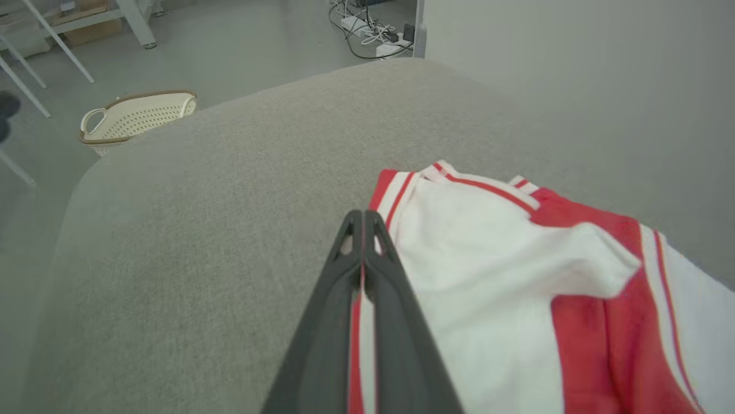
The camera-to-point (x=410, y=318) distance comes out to 0.062 metres.
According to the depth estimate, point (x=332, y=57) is 1.459 metres from the camera.
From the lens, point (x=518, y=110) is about 0.315 metres away.
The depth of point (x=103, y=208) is 0.250 metres.
